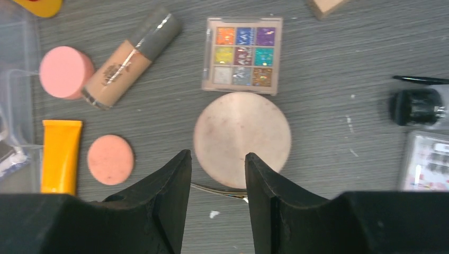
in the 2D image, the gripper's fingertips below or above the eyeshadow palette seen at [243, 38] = below
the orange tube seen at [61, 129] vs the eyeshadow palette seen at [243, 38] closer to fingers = the eyeshadow palette
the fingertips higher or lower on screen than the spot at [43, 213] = higher
